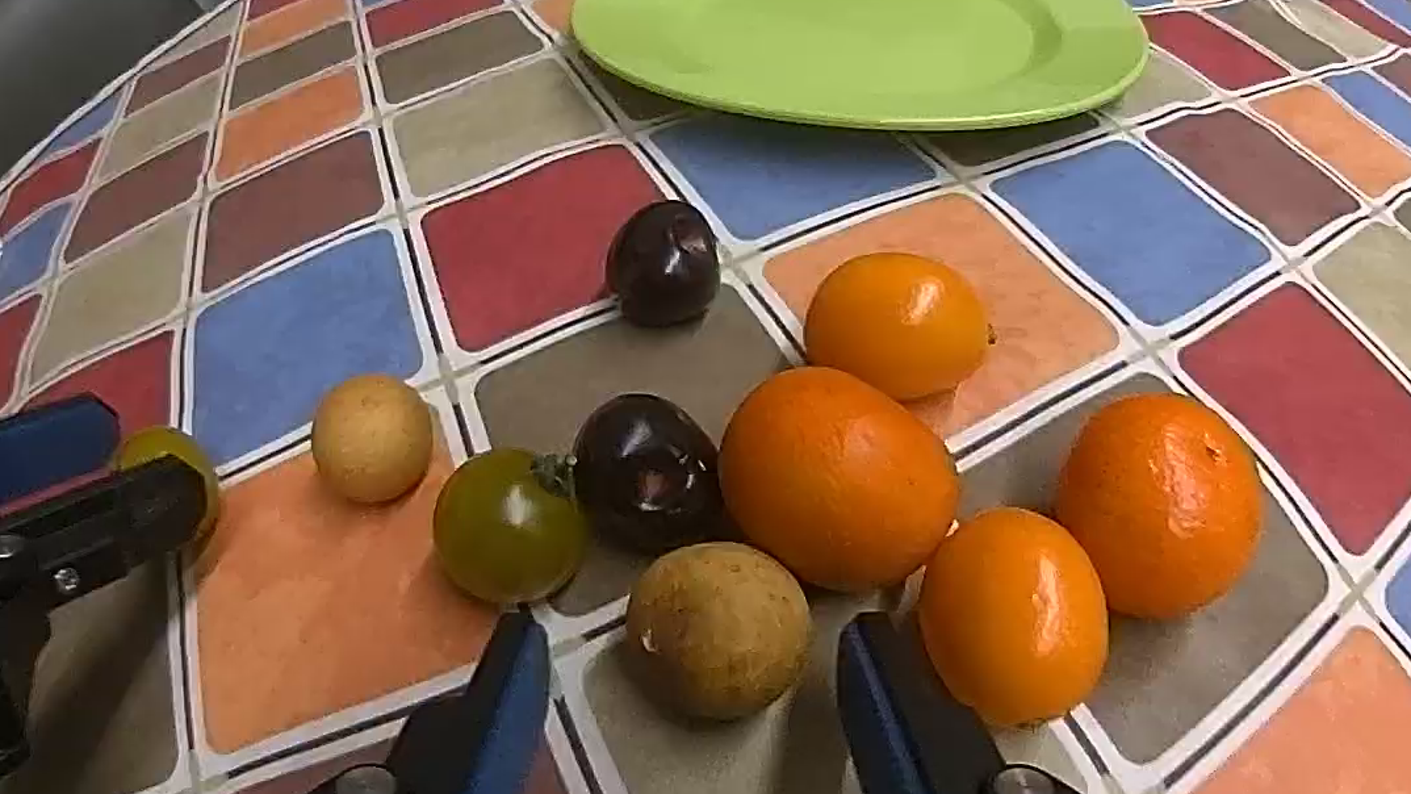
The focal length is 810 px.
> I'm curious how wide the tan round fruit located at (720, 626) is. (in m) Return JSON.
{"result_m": 0.029}
